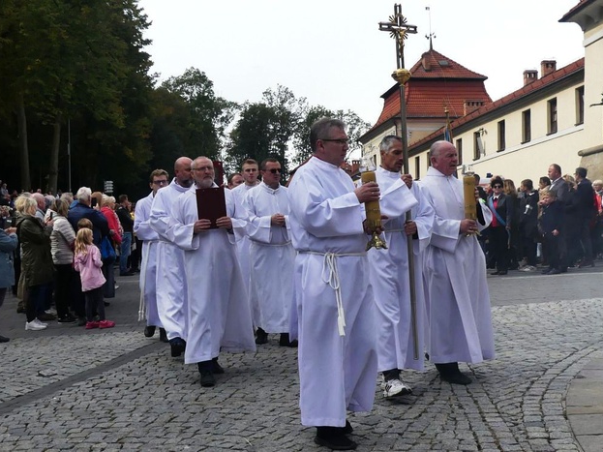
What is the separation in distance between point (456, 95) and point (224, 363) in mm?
57245

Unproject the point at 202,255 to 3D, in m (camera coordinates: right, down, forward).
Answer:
(-0.91, 0.27, 8.24)

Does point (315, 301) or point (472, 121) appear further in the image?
point (472, 121)

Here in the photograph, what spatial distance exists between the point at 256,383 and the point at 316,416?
7.19ft

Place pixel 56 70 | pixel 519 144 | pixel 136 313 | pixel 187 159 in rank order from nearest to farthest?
pixel 187 159 → pixel 136 313 → pixel 56 70 → pixel 519 144

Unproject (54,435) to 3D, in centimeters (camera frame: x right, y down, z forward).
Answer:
(-168, 142, 609)

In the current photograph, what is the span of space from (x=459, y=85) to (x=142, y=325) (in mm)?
54809

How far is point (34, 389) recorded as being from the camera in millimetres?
7937

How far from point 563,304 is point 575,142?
24.8 metres

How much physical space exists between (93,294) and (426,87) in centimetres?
5423

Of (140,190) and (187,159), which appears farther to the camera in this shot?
(140,190)

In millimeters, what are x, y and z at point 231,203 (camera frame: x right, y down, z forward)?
(-713, -228, 9124)

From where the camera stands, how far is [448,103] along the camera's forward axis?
59383 millimetres

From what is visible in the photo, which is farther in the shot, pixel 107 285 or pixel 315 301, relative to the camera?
pixel 107 285

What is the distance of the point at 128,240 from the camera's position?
839 inches

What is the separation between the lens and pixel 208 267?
8.18 meters

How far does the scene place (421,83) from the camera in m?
63.6

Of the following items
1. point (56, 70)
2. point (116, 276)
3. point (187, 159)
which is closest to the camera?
point (187, 159)

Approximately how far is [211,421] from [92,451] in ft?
3.06

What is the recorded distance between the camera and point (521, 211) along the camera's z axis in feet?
63.4

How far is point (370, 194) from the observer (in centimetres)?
546

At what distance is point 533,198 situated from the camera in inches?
724

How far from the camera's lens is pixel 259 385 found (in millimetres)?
7516
